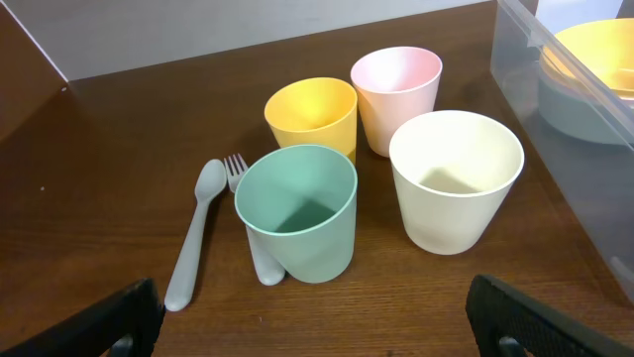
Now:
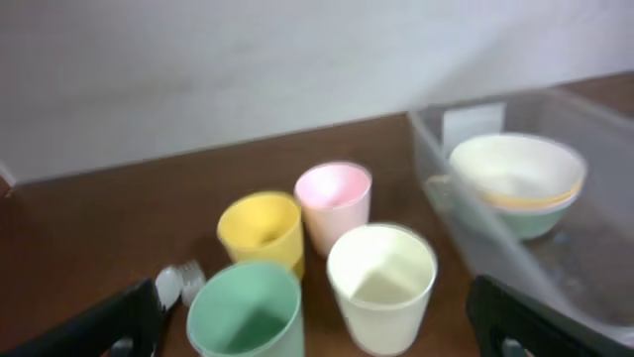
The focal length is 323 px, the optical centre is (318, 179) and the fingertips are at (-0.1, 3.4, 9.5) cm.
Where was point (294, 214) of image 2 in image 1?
[350, 98]
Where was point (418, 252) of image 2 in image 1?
[503, 140]
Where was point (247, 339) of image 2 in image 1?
[296, 223]
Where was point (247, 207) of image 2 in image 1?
[296, 91]
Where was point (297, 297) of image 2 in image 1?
[354, 181]
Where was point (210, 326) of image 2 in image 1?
[257, 209]
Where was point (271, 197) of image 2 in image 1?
[325, 80]
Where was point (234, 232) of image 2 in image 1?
[281, 116]
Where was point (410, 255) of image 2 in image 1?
[493, 144]
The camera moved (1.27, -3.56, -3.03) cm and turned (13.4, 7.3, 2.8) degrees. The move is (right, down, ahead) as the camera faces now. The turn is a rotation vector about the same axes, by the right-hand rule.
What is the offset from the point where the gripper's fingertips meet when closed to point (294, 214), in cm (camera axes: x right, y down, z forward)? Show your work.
Match in image 1: (350, 98)
Lens distortion: small
Corrected for the turn = (350, 98) rotated by (-13.4, -7.3, -2.8) degrees = (306, 175)
Shift in y = 175 - 214 = -39 px
Pixels from centre = 175 - 179 = -4 px
Depth = (focal length × move down - pixels from centre × move ahead) / shift = (323 × (-3.56) - (-4) × (-3.03)) / (-39) = (-1149.88 - 12.12) / (-39) = -1162 / (-39) = 29.8 cm
Right of the camera = (x - centre x) × depth / focal length = (294 - 318) × 29.8 / 323 = -2.2 cm
Down from the camera = (y - centre y) × depth / focal length = (214 - 179) × 29.8 / 323 = 3.2 cm
From the fingertips = (right, down, depth) - fingertips = (-2.2, 3.2, 29.8) - (-0.1, 3.4, 9.5) = (-2.1, -0.2, 20.3) cm
Between the fingers? no
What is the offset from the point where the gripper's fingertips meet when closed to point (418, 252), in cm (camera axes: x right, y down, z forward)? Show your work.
Match in image 1: (503, 140)
Lens distortion: small
Corrected for the turn = (503, 140) rotated by (-13.4, -7.3, -2.8) degrees = (451, 209)
Shift in y = 209 - 252 = -43 px
Pixels from centre = 209 - 179 = 30 px
Depth = (focal length × move down - pixels from centre × move ahead) / shift = (323 × (-3.56) - 30 × (-3.03)) / (-43) = (-1149.88 - (-90.9)) / (-43) = -1058.98 / (-43) = 24.6 cm
Right of the camera = (x - centre x) × depth / focal length = (418 - 318) × 24.6 / 323 = 7.6 cm
Down from the camera = (y - centre y) × depth / focal length = (252 - 179) × 24.6 / 323 = 5.6 cm
From the fingertips = (right, down, depth) - fingertips = (7.6, 5.6, 24.6) - (-0.1, 3.4, 9.5) = (7.7, 2.2, 15.1) cm
Between the fingers? no
